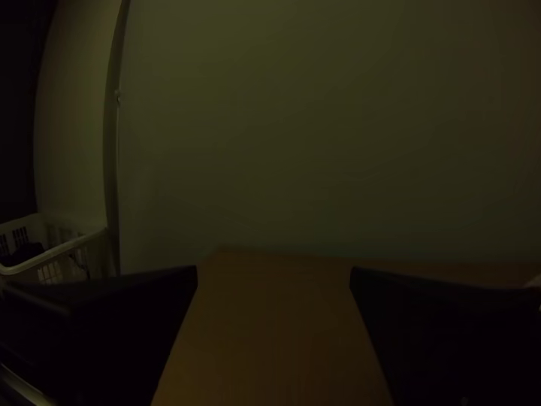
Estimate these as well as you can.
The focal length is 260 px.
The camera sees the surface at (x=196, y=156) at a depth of 24.0 in.
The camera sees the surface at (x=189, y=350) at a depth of 10.2 in.
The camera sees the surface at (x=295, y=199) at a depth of 23.0 in.
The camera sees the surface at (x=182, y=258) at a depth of 26.5 in.
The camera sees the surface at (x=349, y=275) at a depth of 18.5 in.
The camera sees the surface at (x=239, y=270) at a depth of 19.3 in.
